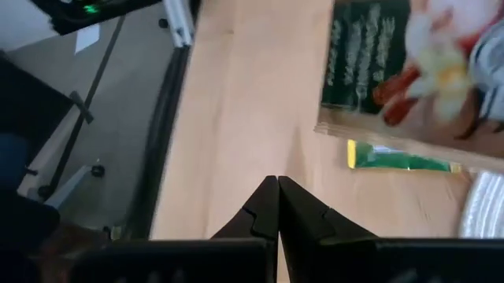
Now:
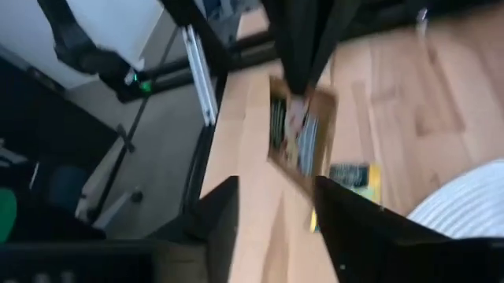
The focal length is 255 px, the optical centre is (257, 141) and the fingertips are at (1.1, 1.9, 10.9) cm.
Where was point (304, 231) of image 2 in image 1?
[336, 167]
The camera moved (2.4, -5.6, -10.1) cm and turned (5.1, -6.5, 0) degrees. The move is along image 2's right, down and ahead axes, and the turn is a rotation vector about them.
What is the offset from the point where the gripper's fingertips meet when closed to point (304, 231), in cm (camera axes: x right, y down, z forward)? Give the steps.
Match in image 1: (336, 167)
Lens distortion: small
Corrected for the turn = (336, 167) rotated by (-5.1, 6.5, 0) degrees = (370, 192)
Parallax in x = 370 - 304 = 66 px
Pixels from centre = 370 - 257 = 113 px
Depth = (focal length * move right - pixels from centre * move ahead) / parallax = (255 * 2.4 - 113 * (-10.1)) / 66 = (612 - (-1141.3)) / 66 = 1753.3 / 66 = 26.6 cm
Right of the camera = (x - centre x) * depth / focal length = (304 - 257) * 26.6 / 255 = 4.9 cm
Down from the camera = (y - centre y) * depth / focal length = (231 - 141) * 26.6 / 255 = 9.4 cm
Offset = (right, down, depth) - fingertips = (4.9, 9.4, 26.6) - (1.1, 1.9, 10.9) = (3.8, 7.5, 15.7) cm
If I closed now, would that point be between the fingertips? no
